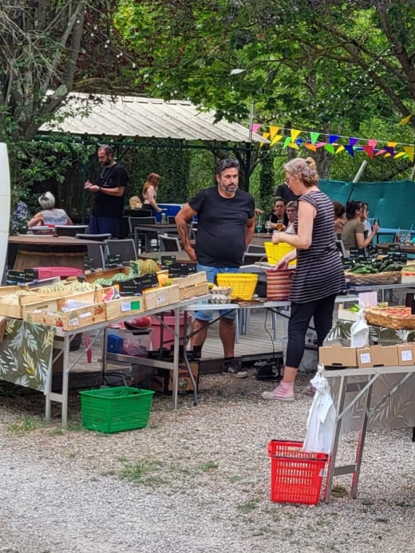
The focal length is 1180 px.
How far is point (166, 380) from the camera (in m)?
9.28
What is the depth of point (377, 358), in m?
5.96
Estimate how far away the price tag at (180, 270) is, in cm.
928.1
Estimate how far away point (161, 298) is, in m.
8.52
